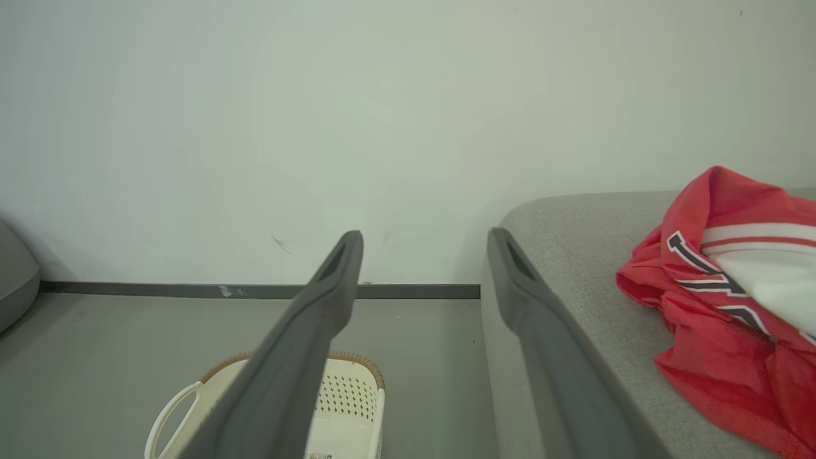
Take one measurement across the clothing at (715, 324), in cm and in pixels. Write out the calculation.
Physical size ≈ 16.0 cm
Edge pixels: (715, 166), (715, 424)
Apparent size = 424 - 166 = 258 px
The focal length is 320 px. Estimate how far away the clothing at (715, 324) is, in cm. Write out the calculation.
Distance from the camera = focal length · physical size / apparent size = 320 · 16.0 / 258 = 19.8 cm
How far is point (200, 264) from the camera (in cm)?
79.6
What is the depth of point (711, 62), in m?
0.45
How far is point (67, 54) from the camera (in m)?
0.54
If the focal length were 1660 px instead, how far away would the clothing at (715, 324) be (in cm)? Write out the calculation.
Distance from the camera = focal length · physical size / apparent size = 1660 · 16.0 / 258 = 102.9 cm
